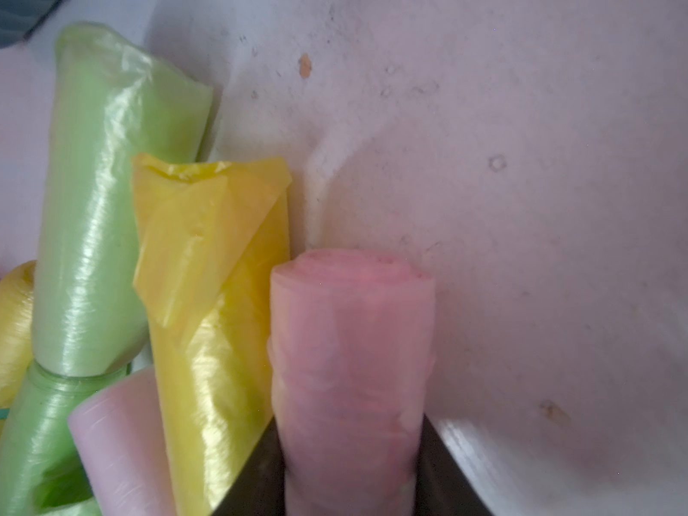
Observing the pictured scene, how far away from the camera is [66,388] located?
0.169 m

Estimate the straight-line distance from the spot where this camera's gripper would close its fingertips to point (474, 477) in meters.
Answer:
0.048

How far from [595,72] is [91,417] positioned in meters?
0.234

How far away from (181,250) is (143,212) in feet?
0.063

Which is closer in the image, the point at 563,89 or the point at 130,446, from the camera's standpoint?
the point at 563,89

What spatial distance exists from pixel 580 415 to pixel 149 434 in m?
0.178

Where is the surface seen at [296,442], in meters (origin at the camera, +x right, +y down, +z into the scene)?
(-0.012, 0.042, 0.072)

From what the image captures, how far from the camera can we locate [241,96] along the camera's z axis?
4.91 inches

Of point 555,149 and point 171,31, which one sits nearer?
point 555,149

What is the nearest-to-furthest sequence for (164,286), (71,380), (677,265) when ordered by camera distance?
(677,265)
(164,286)
(71,380)

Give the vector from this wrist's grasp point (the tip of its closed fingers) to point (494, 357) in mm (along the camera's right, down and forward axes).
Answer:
(46, -21, -4)

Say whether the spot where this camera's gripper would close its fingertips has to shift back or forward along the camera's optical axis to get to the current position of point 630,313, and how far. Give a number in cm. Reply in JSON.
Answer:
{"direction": "back", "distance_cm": 2.1}

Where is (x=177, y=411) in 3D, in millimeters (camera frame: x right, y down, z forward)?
(-59, 51, 104)

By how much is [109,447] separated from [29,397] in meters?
0.080

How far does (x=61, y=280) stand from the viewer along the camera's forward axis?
0.136 metres

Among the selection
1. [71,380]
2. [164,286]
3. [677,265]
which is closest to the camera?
[677,265]

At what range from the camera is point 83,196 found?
0.394ft

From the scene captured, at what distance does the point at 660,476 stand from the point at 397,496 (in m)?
0.071

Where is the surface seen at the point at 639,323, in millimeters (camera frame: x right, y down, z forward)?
(76, 16, 74)

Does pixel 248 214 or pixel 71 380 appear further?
pixel 71 380

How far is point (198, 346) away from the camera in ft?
0.312

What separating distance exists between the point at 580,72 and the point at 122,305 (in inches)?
7.70

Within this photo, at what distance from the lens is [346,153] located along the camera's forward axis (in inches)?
4.15

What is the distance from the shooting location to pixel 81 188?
0.392 ft

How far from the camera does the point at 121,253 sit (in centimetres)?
13.0

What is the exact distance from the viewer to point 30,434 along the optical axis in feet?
0.570

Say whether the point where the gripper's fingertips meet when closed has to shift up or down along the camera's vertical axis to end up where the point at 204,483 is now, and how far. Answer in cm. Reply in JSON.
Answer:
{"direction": "down", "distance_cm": 2.5}
